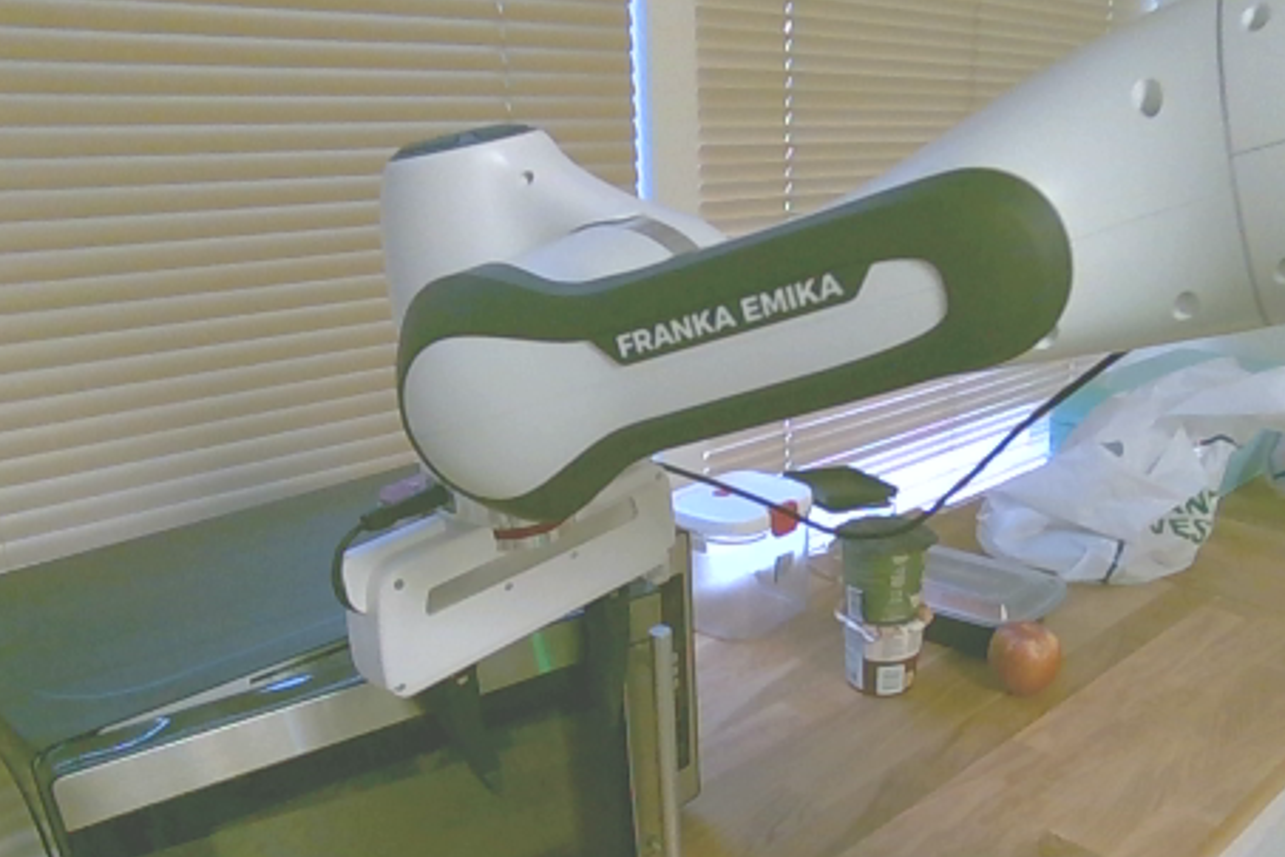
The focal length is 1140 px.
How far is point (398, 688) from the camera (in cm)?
56.3
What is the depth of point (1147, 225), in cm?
34.3
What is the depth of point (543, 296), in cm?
39.6
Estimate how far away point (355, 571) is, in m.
0.538
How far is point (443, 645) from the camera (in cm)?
57.4
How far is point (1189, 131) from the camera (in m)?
0.333
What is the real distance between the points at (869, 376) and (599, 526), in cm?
29.4
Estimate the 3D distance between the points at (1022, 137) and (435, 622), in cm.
36.0
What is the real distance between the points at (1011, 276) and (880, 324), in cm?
4.2
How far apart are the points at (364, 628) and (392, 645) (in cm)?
1.6
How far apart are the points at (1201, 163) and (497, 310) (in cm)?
23.3
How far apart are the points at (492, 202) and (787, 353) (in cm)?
19.0
